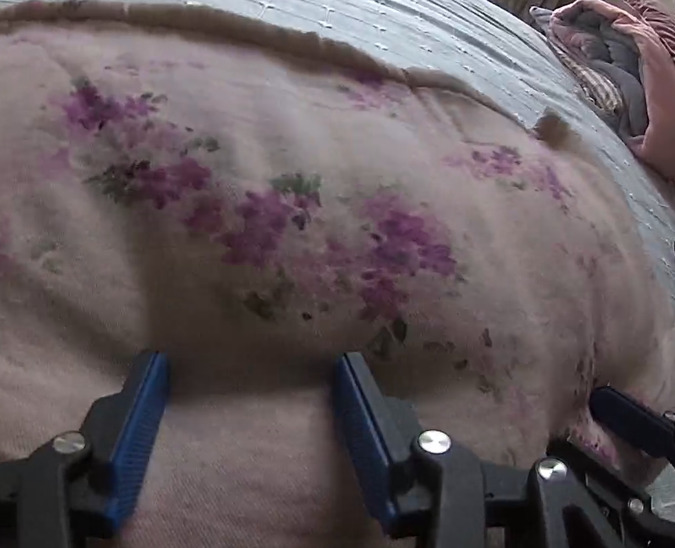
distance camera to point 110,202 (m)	0.112
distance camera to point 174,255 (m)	0.111
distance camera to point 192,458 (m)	0.088
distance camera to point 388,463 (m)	0.075
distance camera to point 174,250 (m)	0.111
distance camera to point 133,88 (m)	0.140
